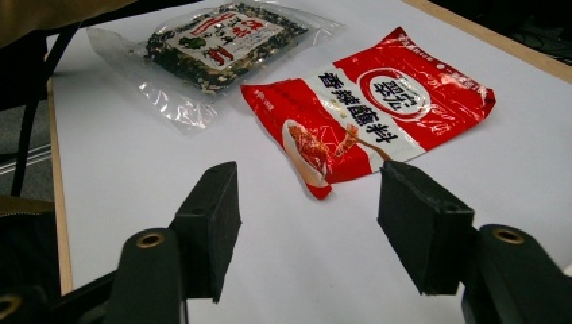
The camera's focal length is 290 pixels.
Out of the point at (557,203) and the point at (439,92), closest to the camera is the point at (557,203).
The offset in depth of the point at (96,251) relative to the point at (146,242) is 15 centimetres.
From the point at (439,92) to the point at (146,242) it is 32 centimetres.
Seen from the camera, the point at (14,255) lies at a depth of 27 centimetres.
The distance between the lens and the point at (150,88) is 32 centimetres.
Looking through the camera, the point at (247,37) is about 37 centimetres away.
